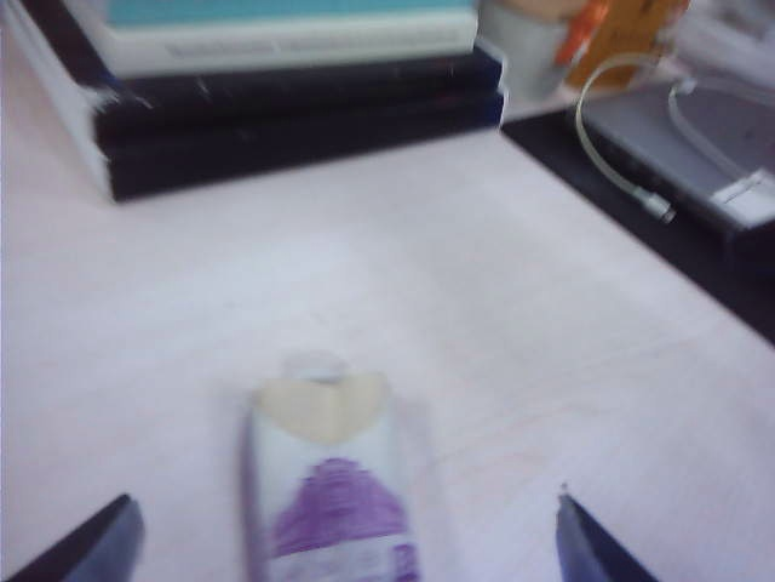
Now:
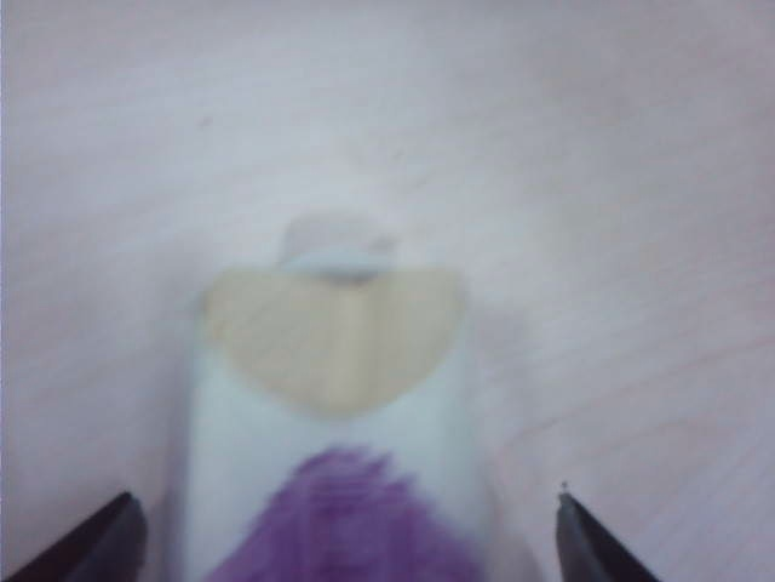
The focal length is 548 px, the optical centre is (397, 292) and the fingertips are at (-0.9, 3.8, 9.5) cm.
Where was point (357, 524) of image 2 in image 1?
[345, 490]
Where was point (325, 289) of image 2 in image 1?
[316, 385]
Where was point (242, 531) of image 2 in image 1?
[289, 496]
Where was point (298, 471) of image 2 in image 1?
[314, 468]
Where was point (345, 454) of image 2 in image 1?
[336, 459]
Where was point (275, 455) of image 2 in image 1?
[302, 462]
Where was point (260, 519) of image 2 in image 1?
[297, 490]
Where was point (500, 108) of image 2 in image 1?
[402, 290]
